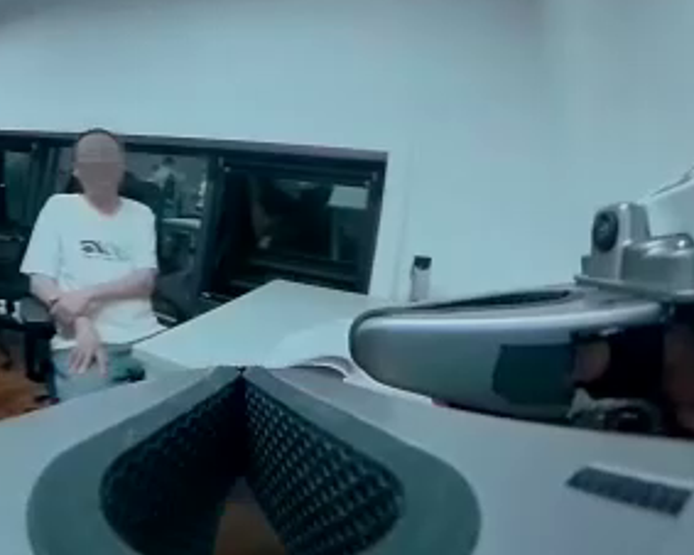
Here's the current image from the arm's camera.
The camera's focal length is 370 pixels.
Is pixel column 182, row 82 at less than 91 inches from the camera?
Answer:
Yes
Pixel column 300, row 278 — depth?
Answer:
Roughly 208.1 centimetres.
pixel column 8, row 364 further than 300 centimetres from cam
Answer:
No
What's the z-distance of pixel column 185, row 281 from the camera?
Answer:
Around 208.0 centimetres.
